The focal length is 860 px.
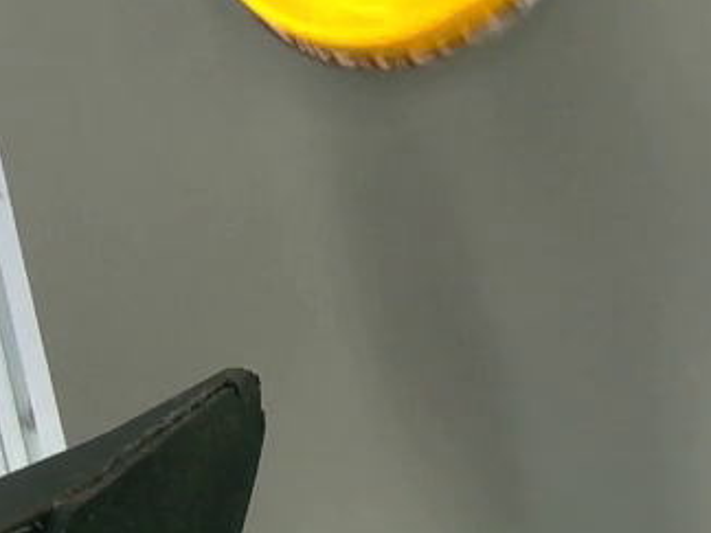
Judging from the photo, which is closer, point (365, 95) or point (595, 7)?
point (595, 7)

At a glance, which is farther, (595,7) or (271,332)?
(271,332)

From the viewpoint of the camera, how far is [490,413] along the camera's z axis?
0.997 feet

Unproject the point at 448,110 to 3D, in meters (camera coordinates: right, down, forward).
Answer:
(0.034, -0.057, 0.313)

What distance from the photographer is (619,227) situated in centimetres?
28.8

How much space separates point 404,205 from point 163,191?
10.1 centimetres

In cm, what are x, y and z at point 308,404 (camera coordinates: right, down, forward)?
(-1.7, 5.2, 33.1)

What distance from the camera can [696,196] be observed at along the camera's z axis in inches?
10.98

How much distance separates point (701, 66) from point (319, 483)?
0.673 ft

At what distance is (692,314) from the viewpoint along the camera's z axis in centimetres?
27.8

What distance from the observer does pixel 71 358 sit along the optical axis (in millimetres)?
371

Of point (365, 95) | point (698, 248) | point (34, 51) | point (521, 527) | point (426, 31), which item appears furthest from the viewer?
point (34, 51)

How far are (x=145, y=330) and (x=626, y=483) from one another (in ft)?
0.64

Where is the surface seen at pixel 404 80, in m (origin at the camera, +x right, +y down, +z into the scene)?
(0.019, -0.069, 0.320)

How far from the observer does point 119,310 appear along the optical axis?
1.189 feet

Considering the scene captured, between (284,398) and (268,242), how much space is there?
0.06 meters

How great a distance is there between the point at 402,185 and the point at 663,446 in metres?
0.13

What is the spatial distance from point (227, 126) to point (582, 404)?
173mm

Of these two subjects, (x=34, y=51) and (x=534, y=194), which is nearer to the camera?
(x=534, y=194)

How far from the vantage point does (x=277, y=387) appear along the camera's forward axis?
33.6 centimetres

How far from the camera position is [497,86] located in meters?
0.31

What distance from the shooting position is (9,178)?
385 millimetres

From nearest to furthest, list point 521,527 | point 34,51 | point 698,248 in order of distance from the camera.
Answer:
point 698,248
point 521,527
point 34,51
